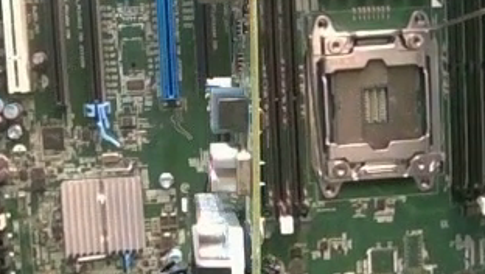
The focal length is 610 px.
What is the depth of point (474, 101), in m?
0.349
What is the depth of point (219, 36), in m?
0.341
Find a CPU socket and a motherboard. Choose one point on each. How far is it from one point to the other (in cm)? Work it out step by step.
CPU socket: pixel (372, 78), depth ≈ 34.6 cm
Motherboard: pixel (112, 70), depth ≈ 34.0 cm
Difference across the image ≈ 14.6 cm
Depth difference = 34.6 − 34.0 = 0.6 cm
Straight-line distance = √(difference across the image² + depth difference²) = √(14.6² + 0.6²) = 14.6 cm
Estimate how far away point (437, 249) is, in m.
0.356
